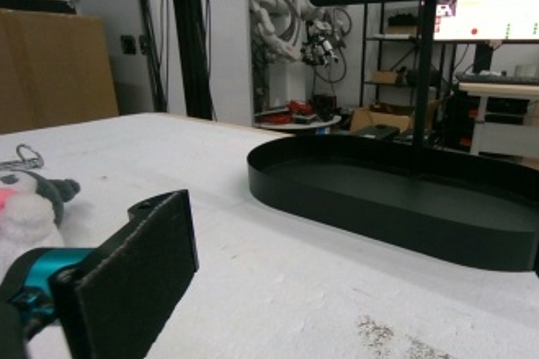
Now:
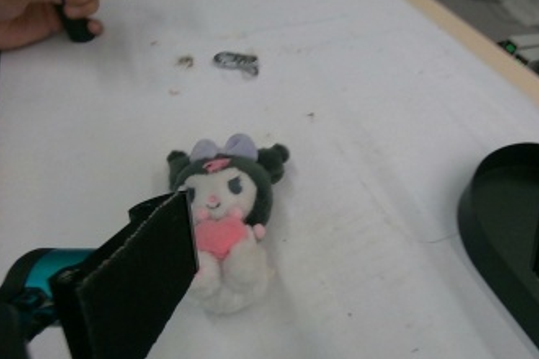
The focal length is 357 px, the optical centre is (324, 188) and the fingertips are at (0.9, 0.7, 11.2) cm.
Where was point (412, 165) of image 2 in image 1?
[205, 180]
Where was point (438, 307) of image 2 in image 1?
[248, 232]
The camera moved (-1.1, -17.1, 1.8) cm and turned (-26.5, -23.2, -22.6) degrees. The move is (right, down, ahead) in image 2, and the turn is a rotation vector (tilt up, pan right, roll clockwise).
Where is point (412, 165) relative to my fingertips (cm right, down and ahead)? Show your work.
In image 1: (205, 180)
Lens distortion: small
Corrected for the turn = (205, 180) rotated by (26.5, 23.2, 22.6) degrees = (396, -16)
Shift in y = -16 - 165 = -181 px
Pixels from centre = -16 - 188 = -204 px
Depth = (focal length * move down - pixels from centre * move ahead) / shift = (357 * (-17.1) - (-204) * 1.8) / (-181) = (-6104.7 - (-367.2)) / (-181) = -5737.5 / (-181) = 31.7 cm
Right of the camera = (x - centre x) * depth / focal length = (412 - 324) * 31.7 / 357 = 7.8 cm
Down from the camera = (y - centre y) * depth / focal length = (165 - 188) * 31.7 / 357 = -2.0 cm
Offset = (right, down, depth) - fingertips = (7.8, -2.0, 31.7) - (0.9, 0.7, 11.2) = (6.9, -2.7, 20.5) cm
Would closing now pinch that exact spot? no
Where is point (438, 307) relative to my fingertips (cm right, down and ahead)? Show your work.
In image 1: (248, 232)
Lens distortion: small
Corrected for the turn = (248, 232) rotated by (26.5, 23.2, 22.6) degrees = (416, 59)
Shift in y = 59 - 307 = -248 px
Pixels from centre = 59 - 188 = -129 px
Depth = (focal length * move down - pixels from centre * move ahead) / shift = (357 * (-17.1) - (-129) * 1.8) / (-248) = (-6104.7 - (-232.2)) / (-248) = -5872.5 / (-248) = 23.7 cm
Right of the camera = (x - centre x) * depth / focal length = (438 - 324) * 23.7 / 357 = 7.6 cm
Down from the camera = (y - centre y) * depth / focal length = (307 - 188) * 23.7 / 357 = 7.9 cm
Offset = (right, down, depth) - fingertips = (7.6, 7.9, 23.7) - (0.9, 0.7, 11.2) = (6.7, 7.2, 12.5) cm
Would closing now pinch that exact spot? no
